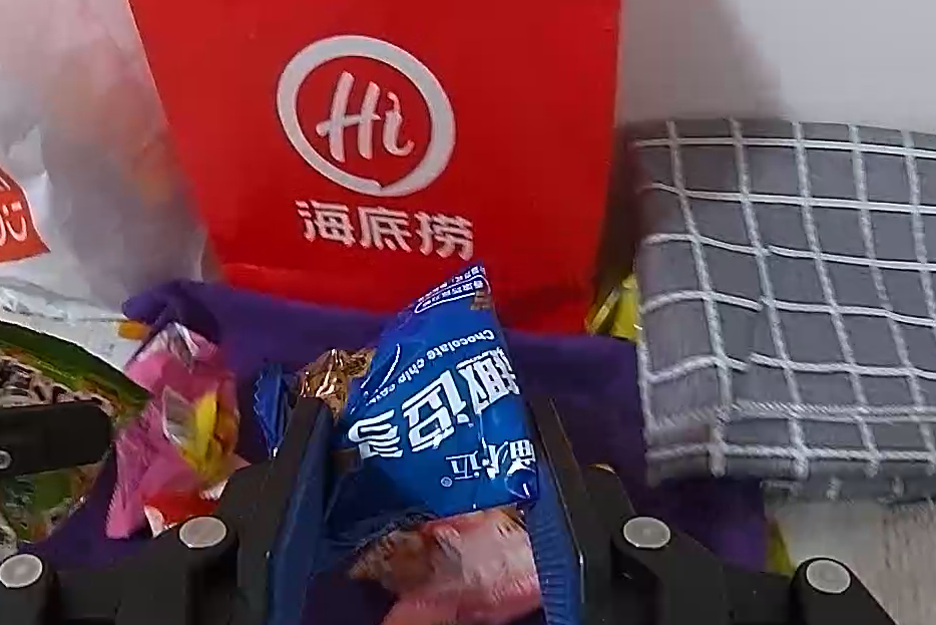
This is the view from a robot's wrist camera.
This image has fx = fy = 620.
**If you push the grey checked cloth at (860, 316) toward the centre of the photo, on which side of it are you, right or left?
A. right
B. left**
A

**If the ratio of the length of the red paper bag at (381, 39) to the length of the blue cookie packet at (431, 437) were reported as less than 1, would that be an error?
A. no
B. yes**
B

